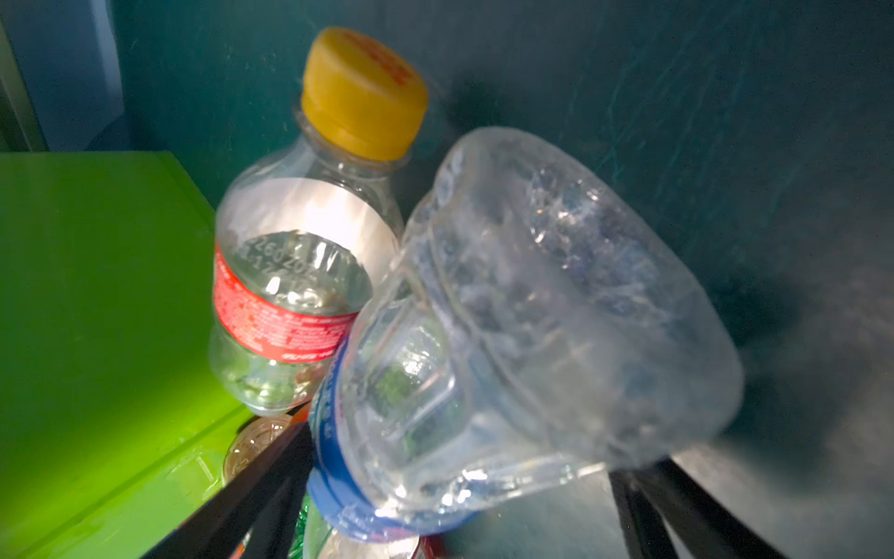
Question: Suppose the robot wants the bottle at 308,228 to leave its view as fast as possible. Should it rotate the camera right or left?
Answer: right

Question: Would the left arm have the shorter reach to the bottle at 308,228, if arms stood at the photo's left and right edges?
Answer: yes

